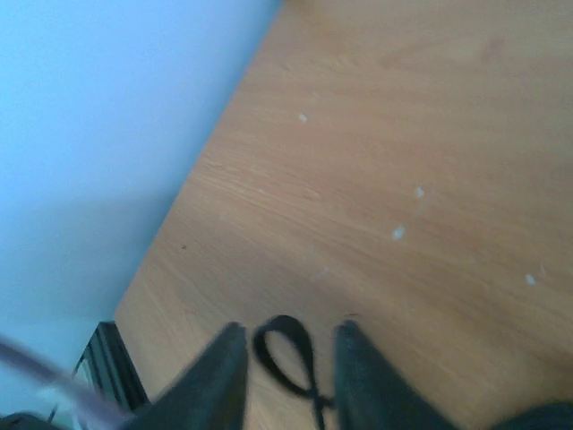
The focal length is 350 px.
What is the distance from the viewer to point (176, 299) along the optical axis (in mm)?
492

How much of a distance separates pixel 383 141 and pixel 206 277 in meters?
0.280

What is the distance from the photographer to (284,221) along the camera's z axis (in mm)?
400

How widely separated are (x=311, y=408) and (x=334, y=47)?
16.52 inches

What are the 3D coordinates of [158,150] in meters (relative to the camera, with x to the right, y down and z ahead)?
(-0.228, -0.113, 0.624)

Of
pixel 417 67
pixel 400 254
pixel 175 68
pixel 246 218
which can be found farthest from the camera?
pixel 175 68

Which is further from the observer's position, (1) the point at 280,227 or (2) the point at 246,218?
(2) the point at 246,218

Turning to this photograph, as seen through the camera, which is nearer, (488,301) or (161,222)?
(488,301)

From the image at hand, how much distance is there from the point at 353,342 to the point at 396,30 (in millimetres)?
409

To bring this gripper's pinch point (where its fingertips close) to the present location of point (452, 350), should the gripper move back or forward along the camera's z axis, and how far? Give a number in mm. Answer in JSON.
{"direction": "forward", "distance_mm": 141}

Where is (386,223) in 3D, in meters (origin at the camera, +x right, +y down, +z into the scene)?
(0.087, 0.008, 0.309)

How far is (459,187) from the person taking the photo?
10.83 inches

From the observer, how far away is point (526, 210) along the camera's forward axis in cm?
23.7

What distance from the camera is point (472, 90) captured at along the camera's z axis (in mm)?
299

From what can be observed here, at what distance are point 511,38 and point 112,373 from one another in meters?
0.656

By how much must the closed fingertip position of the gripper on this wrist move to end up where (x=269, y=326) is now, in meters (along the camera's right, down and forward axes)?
(-0.019, 0.080, 0.260)

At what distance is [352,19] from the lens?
45.6cm

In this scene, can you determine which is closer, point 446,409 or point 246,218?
point 446,409

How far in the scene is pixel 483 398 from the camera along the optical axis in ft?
0.707

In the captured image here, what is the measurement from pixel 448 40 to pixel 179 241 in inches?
17.35

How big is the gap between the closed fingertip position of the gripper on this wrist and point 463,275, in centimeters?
19.9

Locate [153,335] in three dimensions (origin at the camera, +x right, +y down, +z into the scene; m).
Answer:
(-0.191, 0.173, 0.499)

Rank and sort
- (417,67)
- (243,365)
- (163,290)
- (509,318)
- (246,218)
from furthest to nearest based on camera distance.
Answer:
(163,290) > (246,218) > (417,67) > (509,318) > (243,365)

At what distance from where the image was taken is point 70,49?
512 millimetres

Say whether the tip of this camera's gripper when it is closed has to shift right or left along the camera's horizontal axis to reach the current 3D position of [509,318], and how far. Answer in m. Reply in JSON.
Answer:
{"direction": "right", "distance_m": 0.141}

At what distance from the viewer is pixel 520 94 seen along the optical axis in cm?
26.9

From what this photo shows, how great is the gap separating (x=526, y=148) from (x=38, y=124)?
60.9cm
